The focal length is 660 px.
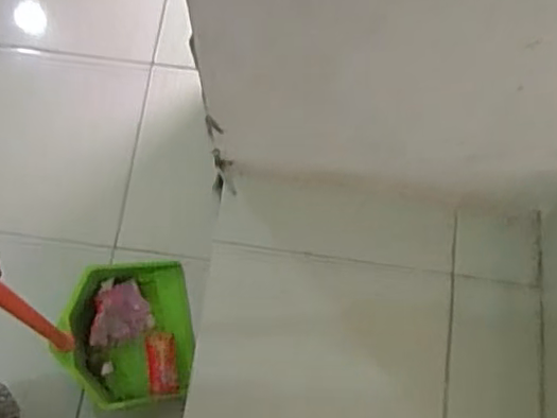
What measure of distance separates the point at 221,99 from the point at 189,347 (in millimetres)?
485

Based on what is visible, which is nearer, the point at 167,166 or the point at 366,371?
the point at 366,371

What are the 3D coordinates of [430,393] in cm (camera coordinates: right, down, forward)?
(23.7, 28.8, 102.7)

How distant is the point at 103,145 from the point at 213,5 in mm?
827

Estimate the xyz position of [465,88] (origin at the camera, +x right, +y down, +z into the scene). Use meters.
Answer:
(0.215, -0.139, 0.756)

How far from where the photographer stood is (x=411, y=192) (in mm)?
1082

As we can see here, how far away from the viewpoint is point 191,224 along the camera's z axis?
142.5 cm

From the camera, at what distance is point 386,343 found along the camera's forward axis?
41.58 inches

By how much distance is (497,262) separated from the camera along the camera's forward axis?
3.552 ft

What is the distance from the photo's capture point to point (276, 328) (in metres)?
1.068

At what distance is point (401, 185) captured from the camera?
1079mm

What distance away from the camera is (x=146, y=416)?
1.152 metres

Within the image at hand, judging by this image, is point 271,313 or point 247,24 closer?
point 247,24

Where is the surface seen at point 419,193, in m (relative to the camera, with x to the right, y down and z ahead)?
(0.233, -0.025, 1.083)

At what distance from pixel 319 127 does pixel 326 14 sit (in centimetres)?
26.8

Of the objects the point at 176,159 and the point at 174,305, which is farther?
the point at 176,159

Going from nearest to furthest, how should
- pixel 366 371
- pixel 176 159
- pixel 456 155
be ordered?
pixel 456 155, pixel 366 371, pixel 176 159

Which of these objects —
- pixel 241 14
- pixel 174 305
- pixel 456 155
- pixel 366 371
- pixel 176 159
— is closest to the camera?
pixel 241 14

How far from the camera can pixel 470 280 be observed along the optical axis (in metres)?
1.073

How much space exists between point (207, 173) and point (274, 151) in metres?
0.413

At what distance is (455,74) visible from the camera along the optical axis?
0.729 meters

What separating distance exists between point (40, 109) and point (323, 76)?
89.4 centimetres

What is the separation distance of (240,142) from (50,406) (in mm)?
798
